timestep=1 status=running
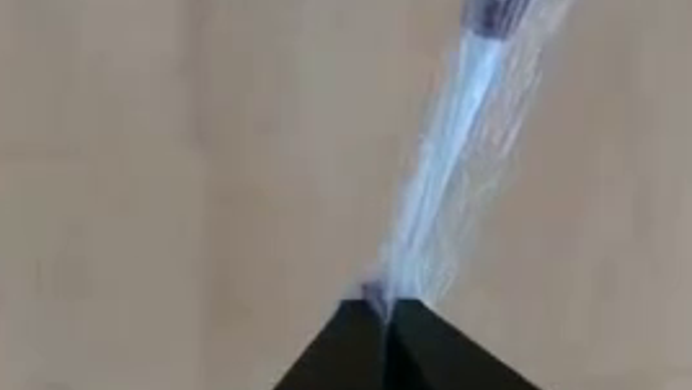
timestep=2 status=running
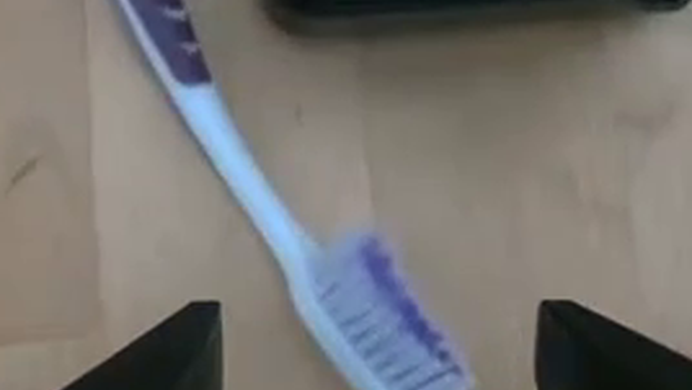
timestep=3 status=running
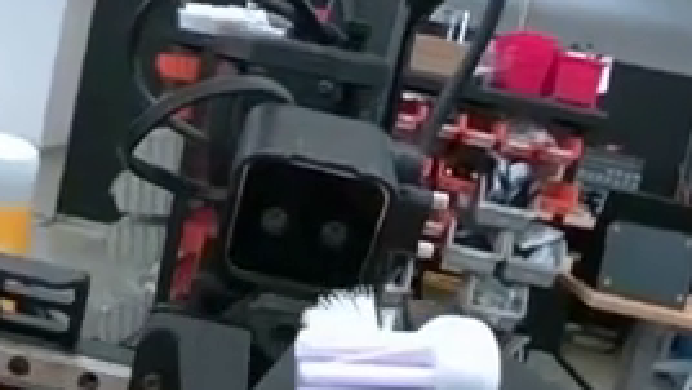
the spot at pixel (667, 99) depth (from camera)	488.6cm
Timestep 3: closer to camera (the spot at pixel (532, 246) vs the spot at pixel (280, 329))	the spot at pixel (280, 329)
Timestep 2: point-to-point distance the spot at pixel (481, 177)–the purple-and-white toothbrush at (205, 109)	5.1cm
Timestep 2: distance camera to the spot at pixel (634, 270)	15.4cm
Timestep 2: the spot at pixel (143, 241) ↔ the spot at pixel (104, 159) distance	1.6cm
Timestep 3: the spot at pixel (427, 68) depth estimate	220.0cm
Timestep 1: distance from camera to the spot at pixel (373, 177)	19.6cm
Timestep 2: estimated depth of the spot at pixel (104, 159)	14.0cm
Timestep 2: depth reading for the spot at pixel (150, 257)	13.9cm
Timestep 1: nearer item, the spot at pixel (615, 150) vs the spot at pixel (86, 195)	the spot at pixel (86, 195)
